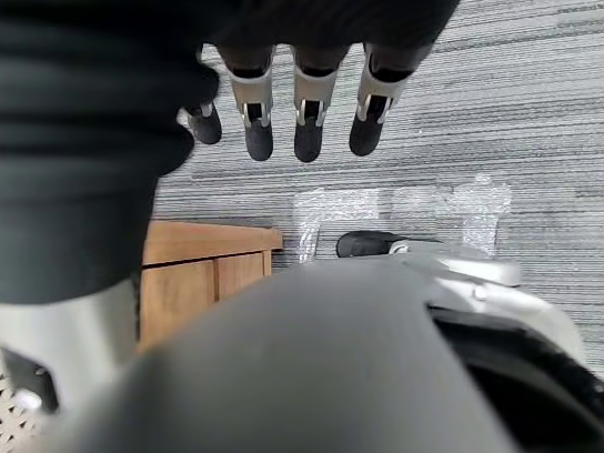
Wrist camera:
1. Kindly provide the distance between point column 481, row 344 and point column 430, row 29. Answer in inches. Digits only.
4.1
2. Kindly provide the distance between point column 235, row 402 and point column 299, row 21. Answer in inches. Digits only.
3.5
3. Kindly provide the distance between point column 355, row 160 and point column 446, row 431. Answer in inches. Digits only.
22.3
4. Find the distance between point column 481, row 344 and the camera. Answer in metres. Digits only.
0.122
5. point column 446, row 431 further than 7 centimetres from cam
Yes.
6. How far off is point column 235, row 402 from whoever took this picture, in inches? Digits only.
3.2
